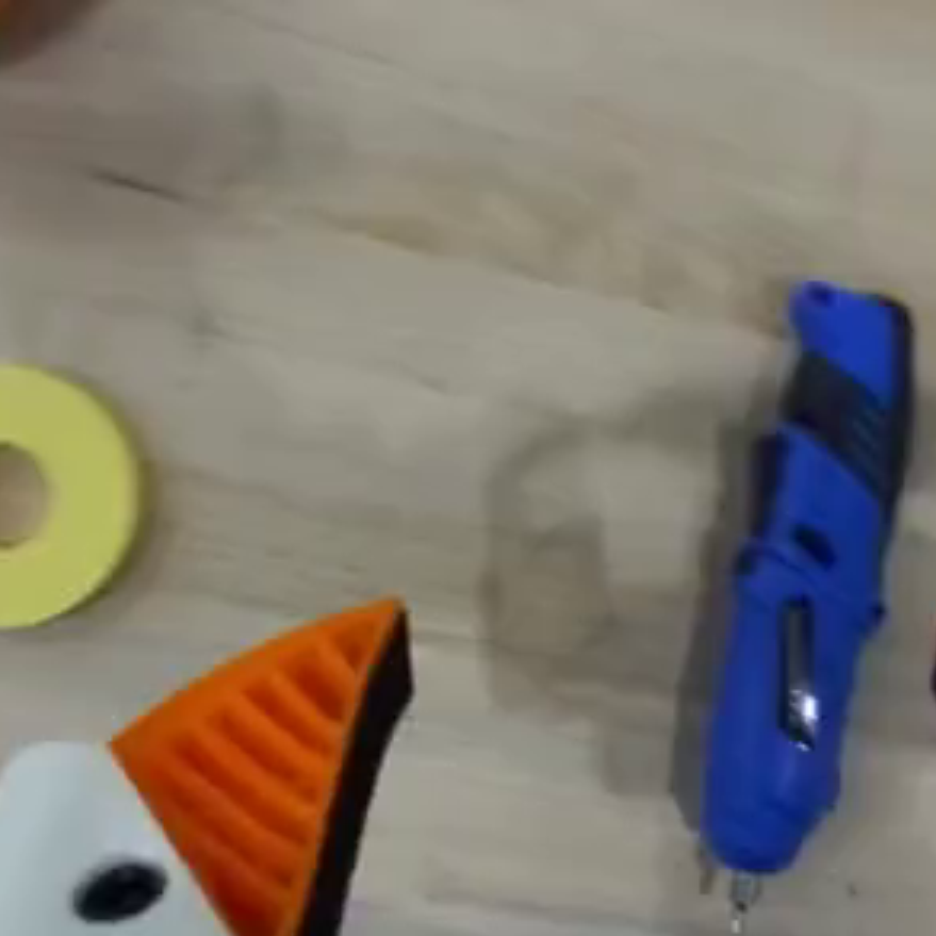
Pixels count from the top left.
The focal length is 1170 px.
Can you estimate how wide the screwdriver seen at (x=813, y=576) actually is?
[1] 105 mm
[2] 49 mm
[2]
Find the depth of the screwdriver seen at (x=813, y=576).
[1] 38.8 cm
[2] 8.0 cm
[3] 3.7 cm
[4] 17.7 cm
[1]
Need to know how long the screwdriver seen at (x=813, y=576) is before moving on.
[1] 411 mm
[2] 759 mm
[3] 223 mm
[3]
